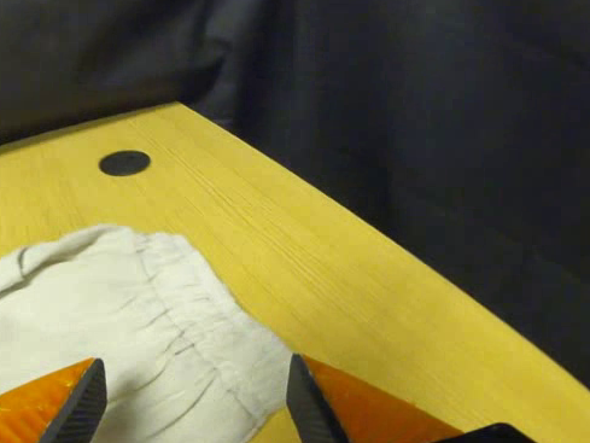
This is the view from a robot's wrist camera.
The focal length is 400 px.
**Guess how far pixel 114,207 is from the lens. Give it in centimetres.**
33.5 centimetres

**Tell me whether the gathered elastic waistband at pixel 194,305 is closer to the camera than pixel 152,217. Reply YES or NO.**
YES

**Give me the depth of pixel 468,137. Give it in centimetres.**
54.4 centimetres

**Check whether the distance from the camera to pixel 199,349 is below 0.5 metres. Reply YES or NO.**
YES

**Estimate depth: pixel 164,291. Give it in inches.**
9.7 inches

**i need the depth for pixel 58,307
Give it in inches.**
8.6 inches

